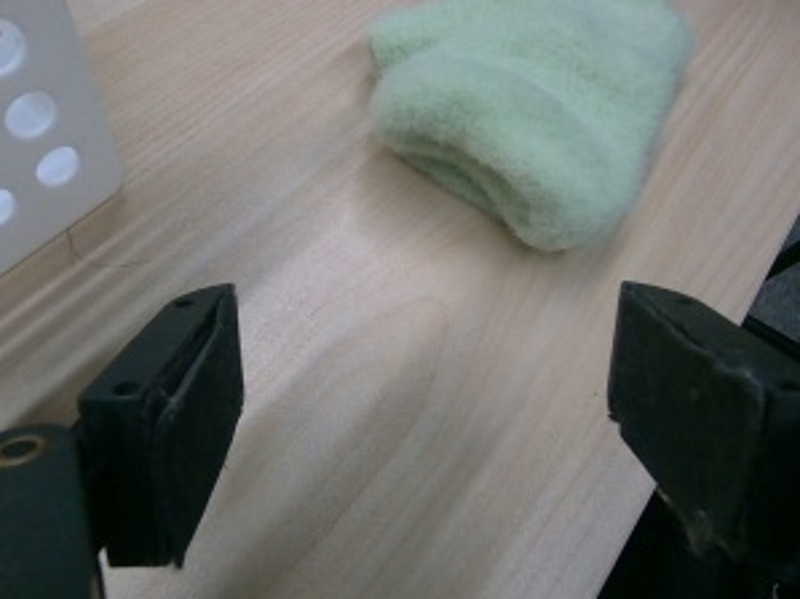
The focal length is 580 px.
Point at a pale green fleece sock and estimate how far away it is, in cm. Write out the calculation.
Pixel: (531, 65)
Edge pixels: (425, 3), (649, 155)
Apparent size = sqrt((649 - 425)^2 + (155 - 3)^2) = 271 px
Physical size ≈ 7.8 cm
Distance from the camera = focal length * physical size / apparent size = 580 * 7.8 / 271 = 16.7 cm
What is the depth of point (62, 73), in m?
0.104
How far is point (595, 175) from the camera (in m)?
0.137
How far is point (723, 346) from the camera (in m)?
0.075
